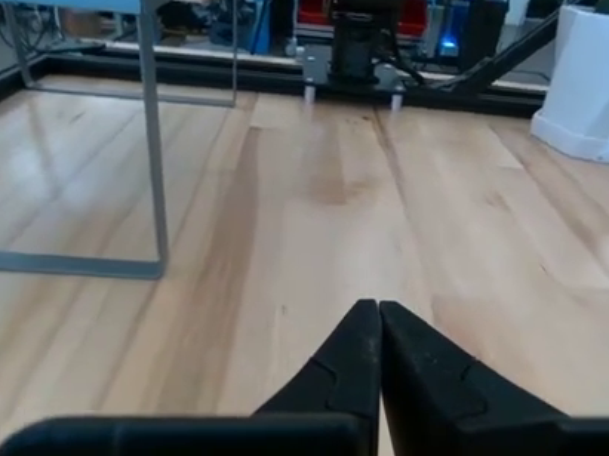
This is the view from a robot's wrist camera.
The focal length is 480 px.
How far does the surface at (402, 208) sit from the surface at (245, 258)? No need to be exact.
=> 14 cm
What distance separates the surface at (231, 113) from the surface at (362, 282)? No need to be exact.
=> 30 cm
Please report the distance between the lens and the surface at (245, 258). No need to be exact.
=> 30 cm
